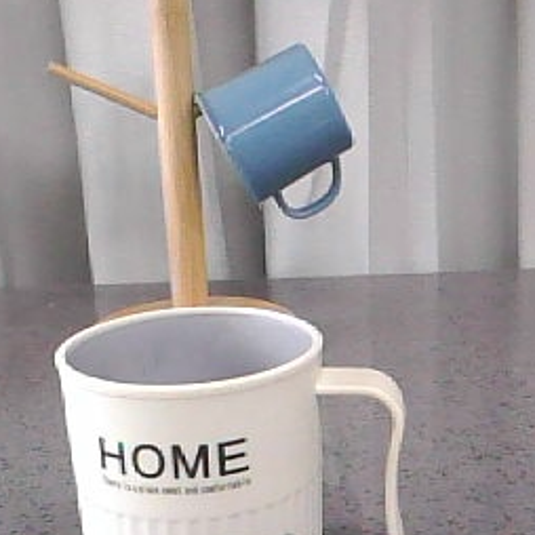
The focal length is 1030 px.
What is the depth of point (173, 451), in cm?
29.4
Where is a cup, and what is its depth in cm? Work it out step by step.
Pixel: (281, 127)
Edges: (234, 166), (340, 110)
Span in the image = √((340 − 234)² + (166 − 110)²) = 120 px
Real span ≈ 6.7 cm
Depth = focal length × real span ÷ span in the image = 1030 × 6.7 ÷ 120 = 57.5 cm
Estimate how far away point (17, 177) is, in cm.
78.5
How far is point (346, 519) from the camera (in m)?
0.416
